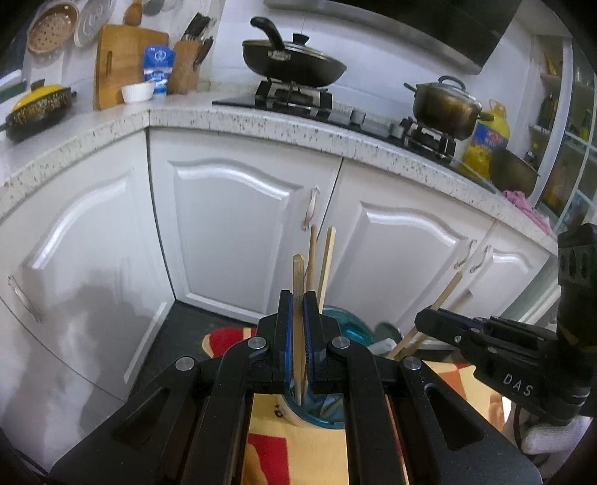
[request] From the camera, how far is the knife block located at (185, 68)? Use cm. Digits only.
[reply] 55.9
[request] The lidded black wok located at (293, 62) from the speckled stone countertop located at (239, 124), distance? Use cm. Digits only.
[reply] 25.5
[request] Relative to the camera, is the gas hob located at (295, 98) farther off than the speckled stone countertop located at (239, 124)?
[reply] yes
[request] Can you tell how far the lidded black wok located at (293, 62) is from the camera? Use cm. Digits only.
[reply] 44.6
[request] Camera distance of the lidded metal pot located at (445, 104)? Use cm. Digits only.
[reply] 47.9
